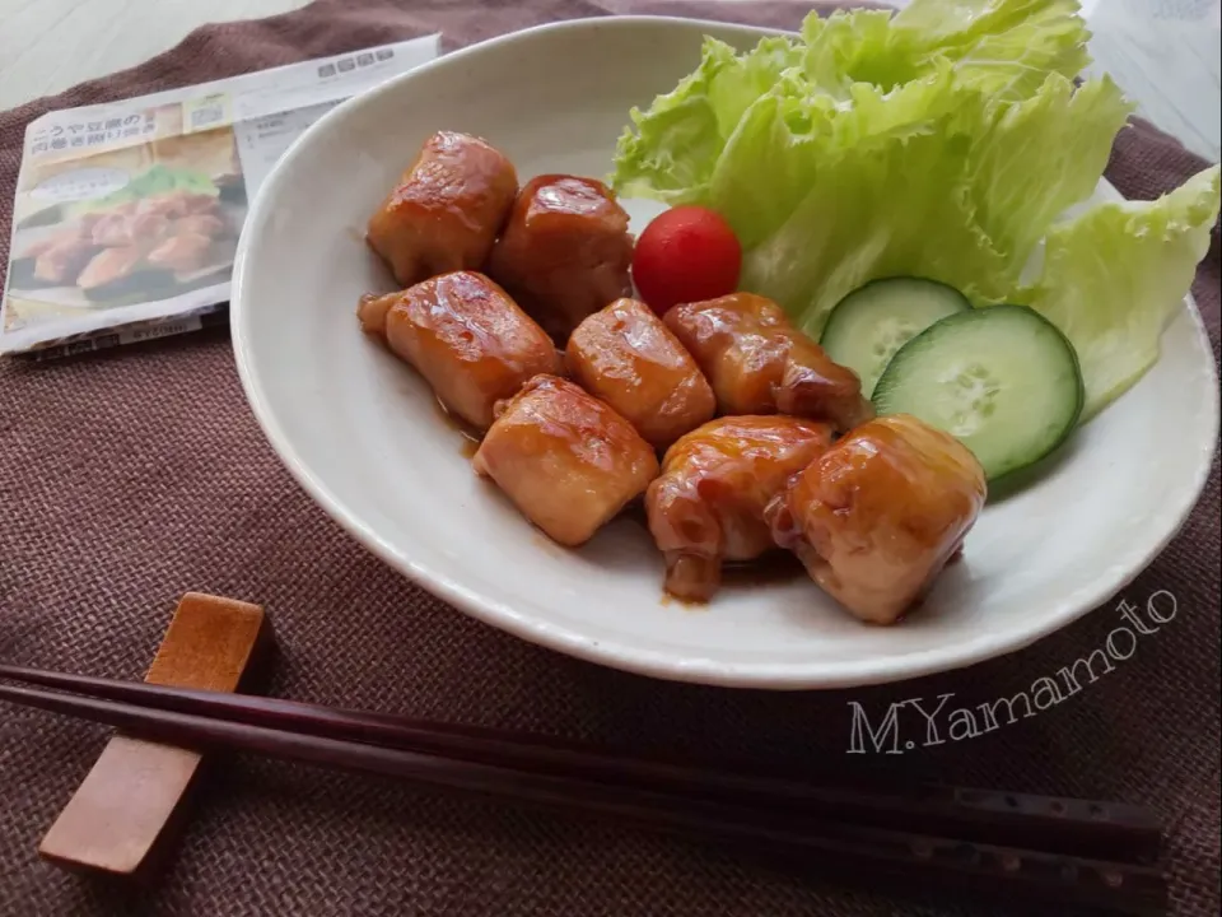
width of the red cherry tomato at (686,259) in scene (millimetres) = 25
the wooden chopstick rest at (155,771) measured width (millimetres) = 16
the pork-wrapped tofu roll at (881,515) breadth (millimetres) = 37
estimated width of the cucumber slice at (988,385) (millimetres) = 43
